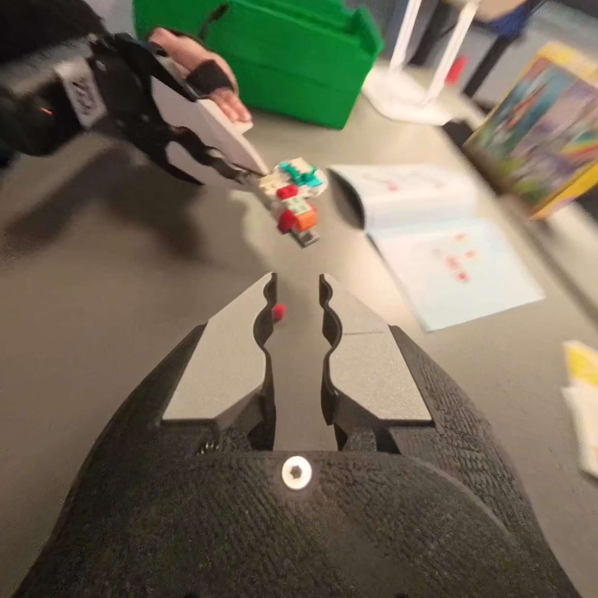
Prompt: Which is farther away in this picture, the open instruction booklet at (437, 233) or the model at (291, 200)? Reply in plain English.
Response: The open instruction booklet sits farther back.

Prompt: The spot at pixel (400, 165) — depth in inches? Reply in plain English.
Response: The depth is 15.0 in.

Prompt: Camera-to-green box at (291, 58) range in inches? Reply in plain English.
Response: 12.4 in or so.

